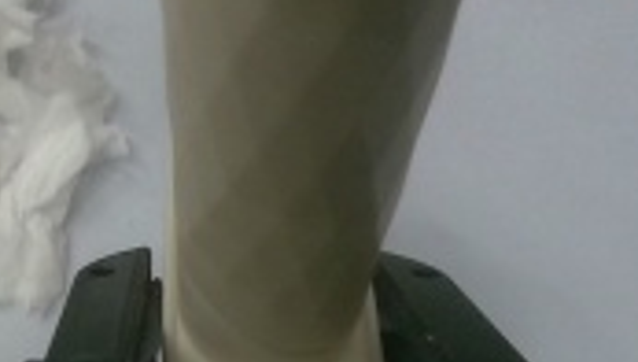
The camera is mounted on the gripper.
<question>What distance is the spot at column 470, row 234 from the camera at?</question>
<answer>22.3 cm, roughly.</answer>
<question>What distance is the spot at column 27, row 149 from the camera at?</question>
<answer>22.1 cm, roughly.</answer>
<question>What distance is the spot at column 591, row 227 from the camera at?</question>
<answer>22.9 cm, roughly.</answer>
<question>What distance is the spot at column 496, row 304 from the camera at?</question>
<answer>21.0 cm, roughly.</answer>
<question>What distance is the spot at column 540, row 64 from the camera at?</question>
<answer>26.8 cm, roughly.</answer>
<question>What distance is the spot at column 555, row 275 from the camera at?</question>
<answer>21.8 cm, roughly.</answer>
